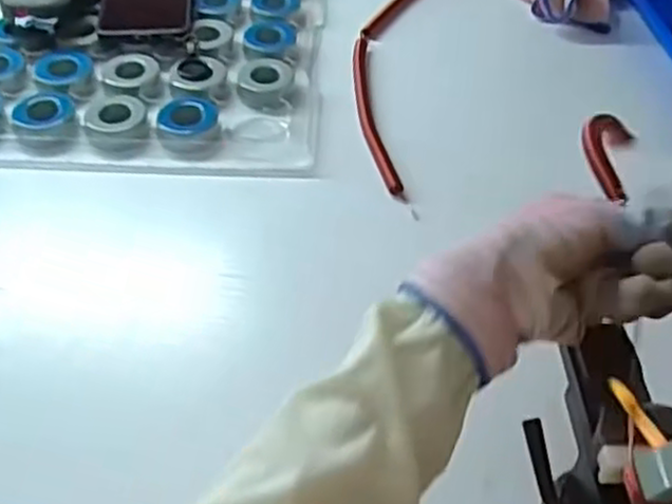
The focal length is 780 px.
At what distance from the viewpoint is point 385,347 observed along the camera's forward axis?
1.085 ft

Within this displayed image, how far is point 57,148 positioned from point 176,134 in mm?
88

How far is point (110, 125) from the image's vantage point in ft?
1.912

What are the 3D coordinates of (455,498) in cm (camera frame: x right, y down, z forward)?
(6.3, 12.9, 41.4)

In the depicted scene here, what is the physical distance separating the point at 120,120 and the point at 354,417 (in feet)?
1.162

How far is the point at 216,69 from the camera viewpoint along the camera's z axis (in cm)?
62.2

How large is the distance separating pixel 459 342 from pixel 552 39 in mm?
457

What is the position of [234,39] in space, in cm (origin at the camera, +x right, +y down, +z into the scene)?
(-8.7, -18.1, 65.6)

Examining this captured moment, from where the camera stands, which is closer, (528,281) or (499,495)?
(528,281)

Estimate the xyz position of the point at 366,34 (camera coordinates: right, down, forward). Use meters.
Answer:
(0.027, -0.193, 0.681)

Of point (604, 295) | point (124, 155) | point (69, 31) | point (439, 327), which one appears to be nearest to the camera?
point (439, 327)

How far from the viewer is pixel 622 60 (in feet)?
2.259

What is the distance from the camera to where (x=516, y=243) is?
356 millimetres

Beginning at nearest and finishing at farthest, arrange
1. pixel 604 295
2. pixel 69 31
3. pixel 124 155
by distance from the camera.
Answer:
pixel 604 295
pixel 124 155
pixel 69 31

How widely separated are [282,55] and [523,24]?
0.232 metres

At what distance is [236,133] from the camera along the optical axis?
58.9cm

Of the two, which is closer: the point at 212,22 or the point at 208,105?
the point at 208,105

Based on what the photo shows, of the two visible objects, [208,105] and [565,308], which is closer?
[565,308]

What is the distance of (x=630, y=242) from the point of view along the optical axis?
1.241 feet

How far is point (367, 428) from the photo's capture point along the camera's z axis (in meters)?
0.318

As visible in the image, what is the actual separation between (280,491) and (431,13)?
1.730ft

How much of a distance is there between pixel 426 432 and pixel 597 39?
50.4 centimetres

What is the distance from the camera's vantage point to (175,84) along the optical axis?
0.618 metres
